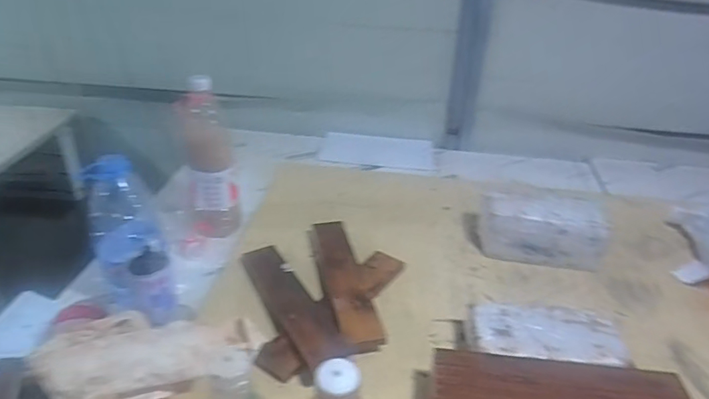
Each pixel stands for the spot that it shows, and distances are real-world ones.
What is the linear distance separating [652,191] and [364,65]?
0.932 m

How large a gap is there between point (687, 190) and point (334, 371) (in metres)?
1.398

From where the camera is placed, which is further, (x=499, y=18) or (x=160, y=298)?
(x=499, y=18)

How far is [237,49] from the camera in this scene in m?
1.453

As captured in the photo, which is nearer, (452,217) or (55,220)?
(452,217)

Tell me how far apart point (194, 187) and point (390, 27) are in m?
0.719

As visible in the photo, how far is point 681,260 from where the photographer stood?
0.978 metres

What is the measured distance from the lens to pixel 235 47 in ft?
4.757

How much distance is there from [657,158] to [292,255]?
115.8cm

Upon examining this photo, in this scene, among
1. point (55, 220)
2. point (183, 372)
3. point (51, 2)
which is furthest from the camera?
point (55, 220)

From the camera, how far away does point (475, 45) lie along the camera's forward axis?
4.075 feet

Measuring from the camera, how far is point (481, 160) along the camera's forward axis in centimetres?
131.0

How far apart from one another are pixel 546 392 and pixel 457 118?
83.8 centimetres

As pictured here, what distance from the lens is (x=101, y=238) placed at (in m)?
0.769

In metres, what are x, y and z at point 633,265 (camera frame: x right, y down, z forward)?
(0.536, 0.126, 0.971)

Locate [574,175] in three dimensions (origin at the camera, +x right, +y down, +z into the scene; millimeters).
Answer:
(583, -63, 1344)

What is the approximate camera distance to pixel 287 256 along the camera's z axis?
36.39 inches

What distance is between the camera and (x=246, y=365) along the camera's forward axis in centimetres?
46.1

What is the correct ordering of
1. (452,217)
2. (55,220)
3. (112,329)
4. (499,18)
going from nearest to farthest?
(112,329) < (452,217) < (55,220) < (499,18)

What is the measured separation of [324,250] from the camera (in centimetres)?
93.6

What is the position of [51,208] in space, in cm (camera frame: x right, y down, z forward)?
(-113.4, 3.4, 189.6)

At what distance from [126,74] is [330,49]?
578 mm

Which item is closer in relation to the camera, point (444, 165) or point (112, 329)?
point (112, 329)
